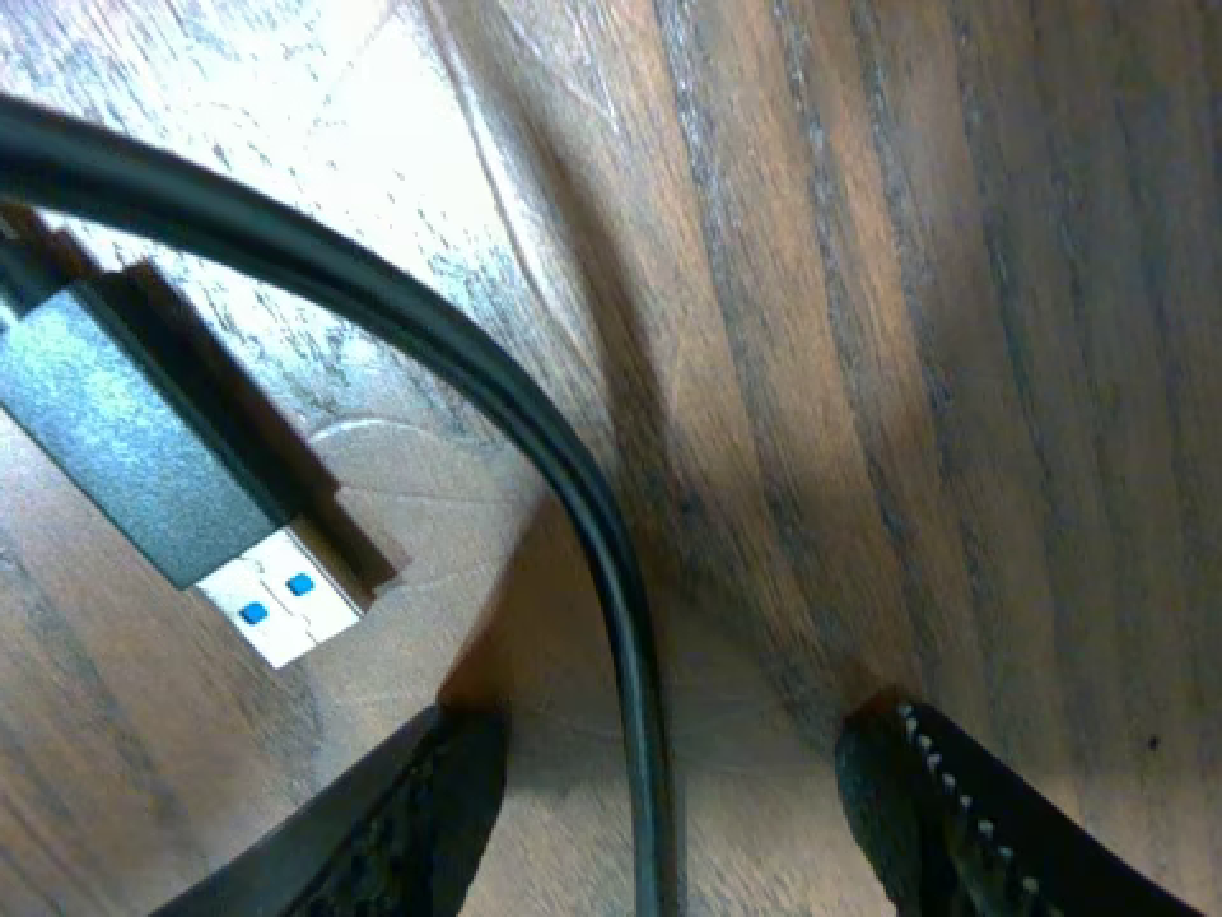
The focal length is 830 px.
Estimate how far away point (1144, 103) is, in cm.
6.8
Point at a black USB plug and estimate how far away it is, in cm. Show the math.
Location: (85, 368)
Opposite edges: (51, 460), (182, 339)
Size in pixels = sqrt((182 - 51)**2 + (460 - 339)**2) = 178 px
Actual size ~ 1.6 cm
Distance from the camera = focal length * actual size / size in pixels = 830 * 1.6 / 178 = 7.5 cm
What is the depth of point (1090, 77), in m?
0.067
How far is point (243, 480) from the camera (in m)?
0.076
